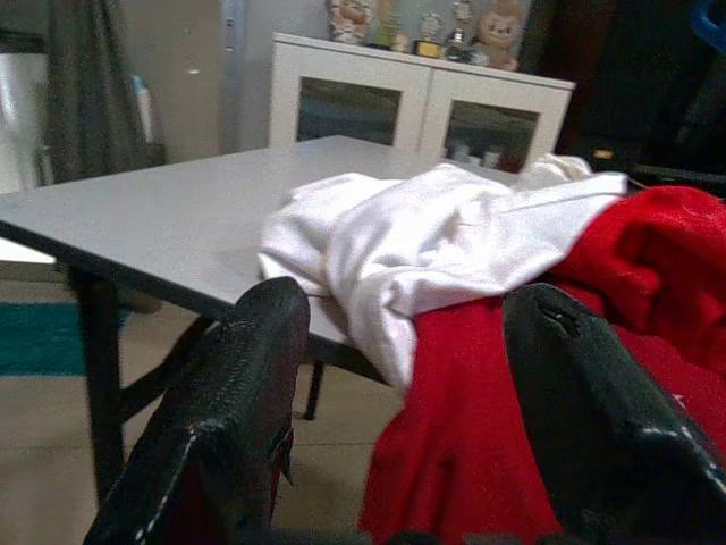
Which lies at a shorter distance from the camera: the point at 588,424 or the point at 364,211? the point at 588,424
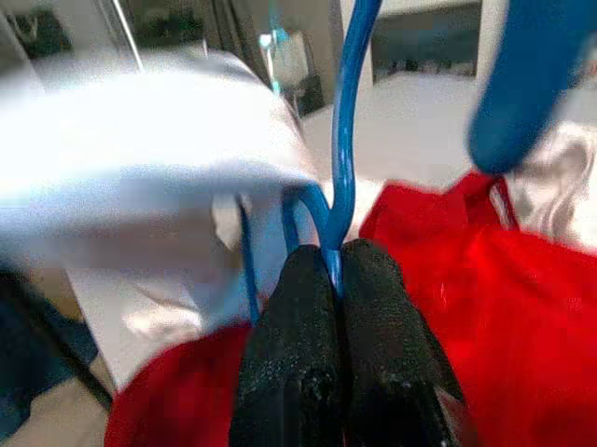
Which lies at a shorter distance from the camera: the point at 329,228 or the point at 104,318? the point at 329,228
